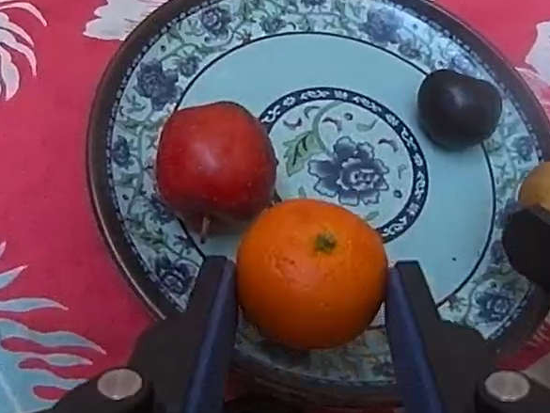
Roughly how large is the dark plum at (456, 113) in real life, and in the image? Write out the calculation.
Physical size ≈ 2.5 cm
Opposite edges: (444, 149), (469, 76)
Apparent size = √((469 - 444)² + (149 - 76)²) = 77 px
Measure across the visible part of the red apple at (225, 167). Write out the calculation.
Physical size ≈ 3.0 cm
Opposite edges: (154, 177), (276, 160)
Apparent size = √((276 - 154)² + (177 - 160)²) = 123 px
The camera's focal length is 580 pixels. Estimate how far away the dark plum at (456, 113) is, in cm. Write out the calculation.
Depth = focal length × physical size / apparent size = 580 × 2.5 / 77 = 18.8 cm
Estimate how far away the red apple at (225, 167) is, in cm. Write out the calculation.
Depth = focal length × physical size / apparent size = 580 × 3.0 / 123 = 14.1 cm
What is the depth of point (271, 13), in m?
0.20
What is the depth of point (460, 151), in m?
0.19
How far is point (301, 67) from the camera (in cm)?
19.1
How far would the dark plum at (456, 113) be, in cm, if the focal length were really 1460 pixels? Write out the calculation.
Depth = focal length × physical size / apparent size = 1460 × 2.5 / 77 = 47.4 cm
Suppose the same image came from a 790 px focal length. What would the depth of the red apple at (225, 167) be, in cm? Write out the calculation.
Depth = focal length × physical size / apparent size = 790 × 3.0 / 123 = 19.3 cm
